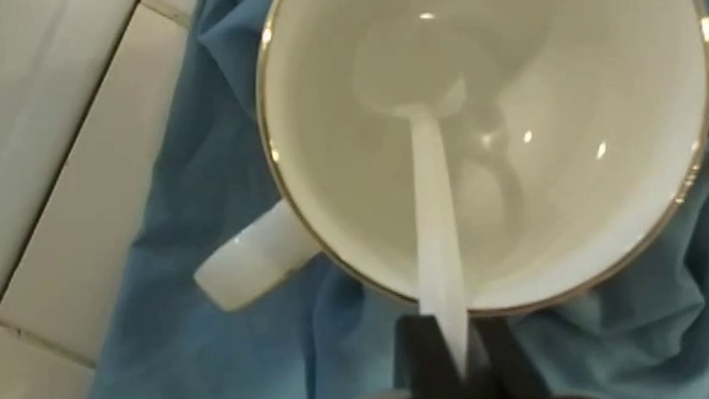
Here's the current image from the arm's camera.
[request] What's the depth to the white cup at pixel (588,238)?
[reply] Around 199 mm.
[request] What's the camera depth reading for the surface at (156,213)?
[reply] Around 282 mm.
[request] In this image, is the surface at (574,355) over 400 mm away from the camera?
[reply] No.
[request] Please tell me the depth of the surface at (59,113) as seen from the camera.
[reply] Around 283 mm.
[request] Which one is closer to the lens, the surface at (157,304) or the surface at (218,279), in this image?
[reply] The surface at (218,279).
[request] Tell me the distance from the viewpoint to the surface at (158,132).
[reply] Around 284 mm.
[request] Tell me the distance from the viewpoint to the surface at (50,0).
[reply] Around 278 mm.
